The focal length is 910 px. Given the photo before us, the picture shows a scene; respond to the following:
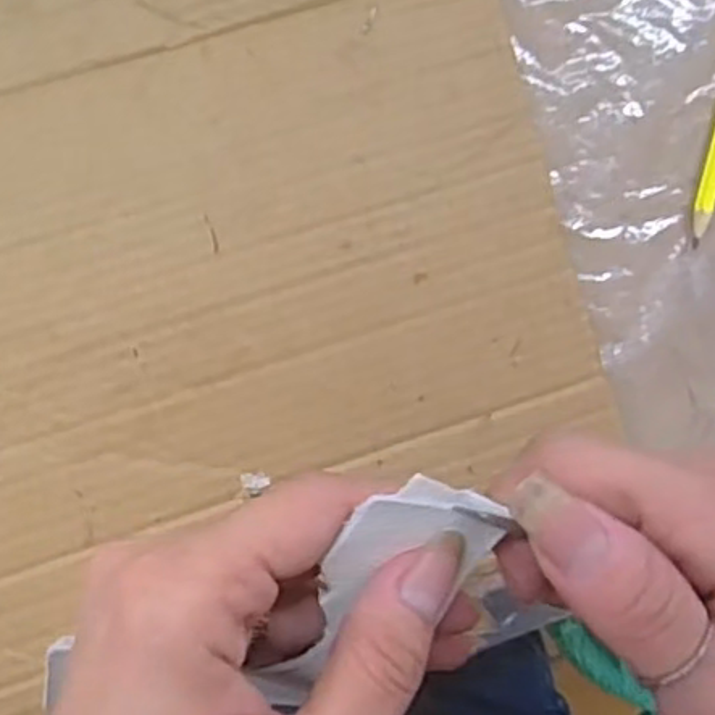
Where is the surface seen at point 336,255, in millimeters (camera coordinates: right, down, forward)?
(-8, -39, 345)

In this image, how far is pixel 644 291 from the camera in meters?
0.378

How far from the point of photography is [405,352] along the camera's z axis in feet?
1.153

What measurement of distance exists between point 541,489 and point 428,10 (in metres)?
0.228

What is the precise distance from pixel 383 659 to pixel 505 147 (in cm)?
22.9

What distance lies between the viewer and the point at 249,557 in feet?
0.598

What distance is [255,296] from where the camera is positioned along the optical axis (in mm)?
340

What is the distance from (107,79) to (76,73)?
0.011 meters

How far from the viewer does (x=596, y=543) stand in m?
0.195

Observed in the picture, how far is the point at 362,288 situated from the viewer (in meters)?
0.347

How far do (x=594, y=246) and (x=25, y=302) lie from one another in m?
0.221

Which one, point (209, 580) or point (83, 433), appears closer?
point (209, 580)

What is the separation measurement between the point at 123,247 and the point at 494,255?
14.2 cm

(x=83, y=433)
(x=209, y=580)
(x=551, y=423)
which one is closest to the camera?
(x=209, y=580)

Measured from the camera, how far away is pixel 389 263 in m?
0.350

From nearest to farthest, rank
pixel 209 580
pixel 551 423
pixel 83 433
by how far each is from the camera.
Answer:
pixel 209 580 < pixel 83 433 < pixel 551 423

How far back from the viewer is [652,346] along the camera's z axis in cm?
37.7

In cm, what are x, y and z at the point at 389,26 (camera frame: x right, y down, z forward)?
(1.2, -12.8, 35.1)

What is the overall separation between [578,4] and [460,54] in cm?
5.6

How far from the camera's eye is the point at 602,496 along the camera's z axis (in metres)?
0.210

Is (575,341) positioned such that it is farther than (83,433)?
Yes

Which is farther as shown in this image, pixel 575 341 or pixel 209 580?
pixel 575 341

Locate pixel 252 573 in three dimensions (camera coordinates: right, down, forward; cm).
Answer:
(-2.1, 4.3, 18.2)
